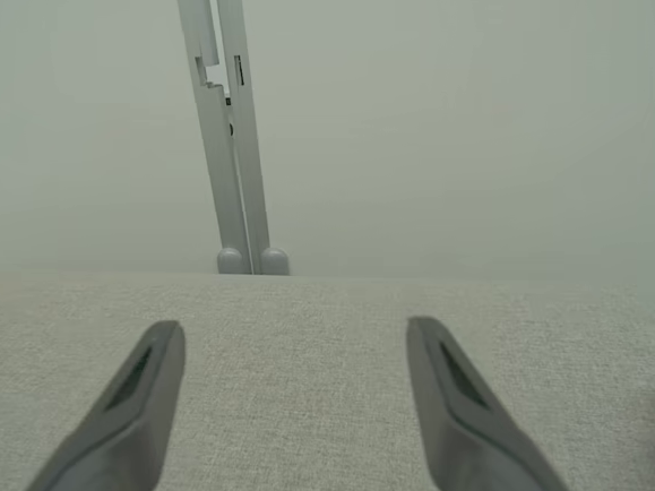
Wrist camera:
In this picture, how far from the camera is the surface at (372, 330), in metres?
0.374 m
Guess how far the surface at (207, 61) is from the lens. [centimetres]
71.3 cm
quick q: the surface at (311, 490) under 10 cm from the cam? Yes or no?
no
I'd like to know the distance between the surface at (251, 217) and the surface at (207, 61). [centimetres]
21.4 cm
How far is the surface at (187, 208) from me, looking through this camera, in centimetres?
80.1 cm
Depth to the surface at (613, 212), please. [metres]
0.723 m
